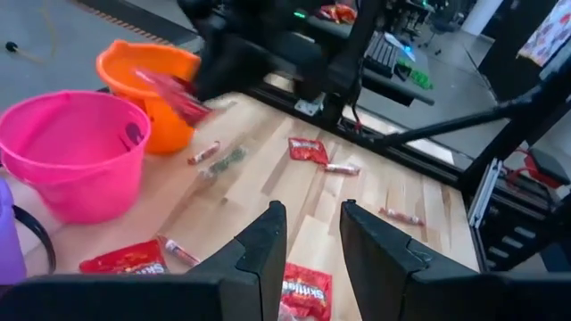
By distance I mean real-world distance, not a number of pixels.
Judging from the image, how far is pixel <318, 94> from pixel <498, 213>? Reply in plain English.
The vector from pixel <318, 94> to pixel <498, 213> has a length of 0.656 metres.
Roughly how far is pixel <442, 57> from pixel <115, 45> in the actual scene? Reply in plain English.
Measured in 3D, the distance from pixel <442, 57> to pixel <115, 45> is 5.758 metres.
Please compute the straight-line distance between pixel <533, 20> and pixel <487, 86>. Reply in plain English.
The real-world distance between pixel <533, 20> and pixel <487, 86> is approximately 1.032 metres.
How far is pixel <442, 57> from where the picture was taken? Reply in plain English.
The distance from the camera to pixel <442, 57> is 5.056 metres.
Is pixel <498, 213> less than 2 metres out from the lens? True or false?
True
